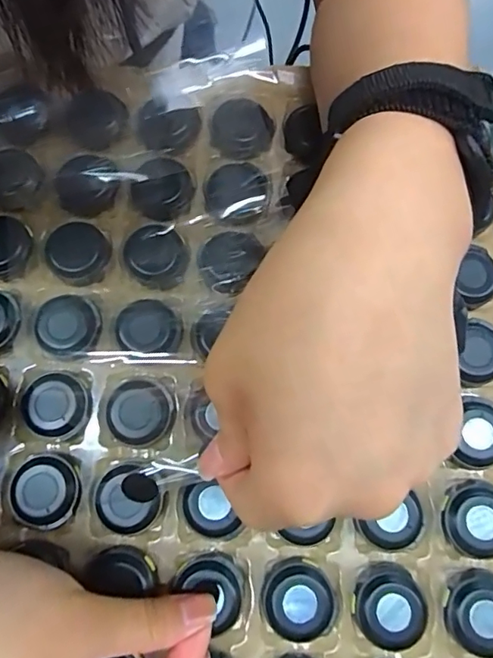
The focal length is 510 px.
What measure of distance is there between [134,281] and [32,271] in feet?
0.161

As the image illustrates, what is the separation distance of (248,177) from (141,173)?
5.3 centimetres

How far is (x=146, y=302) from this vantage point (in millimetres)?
234

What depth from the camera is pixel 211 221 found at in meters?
0.241

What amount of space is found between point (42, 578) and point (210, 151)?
0.638 feet

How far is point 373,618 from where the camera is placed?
207mm

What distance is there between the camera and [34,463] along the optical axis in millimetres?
218

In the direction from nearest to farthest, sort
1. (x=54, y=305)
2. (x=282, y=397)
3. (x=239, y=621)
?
(x=282, y=397) < (x=239, y=621) < (x=54, y=305)

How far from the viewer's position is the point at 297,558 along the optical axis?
0.698 ft

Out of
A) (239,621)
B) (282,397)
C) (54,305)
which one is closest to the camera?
(282,397)

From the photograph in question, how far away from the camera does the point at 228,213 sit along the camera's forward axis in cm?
24.2

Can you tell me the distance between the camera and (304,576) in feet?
0.690

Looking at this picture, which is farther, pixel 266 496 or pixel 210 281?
pixel 210 281

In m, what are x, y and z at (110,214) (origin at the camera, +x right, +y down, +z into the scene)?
(-0.067, -0.056, 0.246)

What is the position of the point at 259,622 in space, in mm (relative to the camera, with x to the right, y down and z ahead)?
(5, 119, 208)

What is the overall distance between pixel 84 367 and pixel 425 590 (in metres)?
0.173

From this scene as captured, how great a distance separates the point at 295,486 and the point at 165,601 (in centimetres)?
10.0

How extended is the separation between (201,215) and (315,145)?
0.069 metres

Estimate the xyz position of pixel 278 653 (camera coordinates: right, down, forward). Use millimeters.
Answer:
(13, 130, 206)

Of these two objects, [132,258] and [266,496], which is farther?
[132,258]

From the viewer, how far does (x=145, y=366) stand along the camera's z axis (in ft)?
0.748

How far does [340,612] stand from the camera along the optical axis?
20.8 cm
